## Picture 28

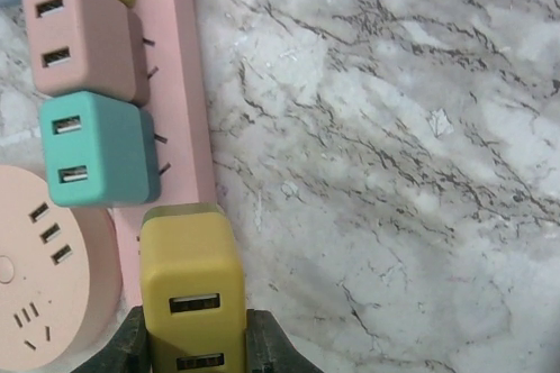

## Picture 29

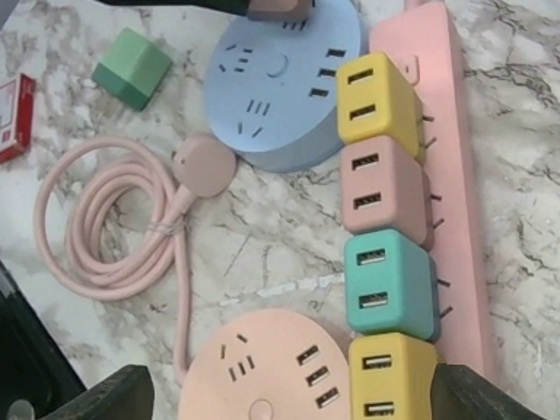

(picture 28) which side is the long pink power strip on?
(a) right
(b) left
b
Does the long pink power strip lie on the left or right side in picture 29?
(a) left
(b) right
b
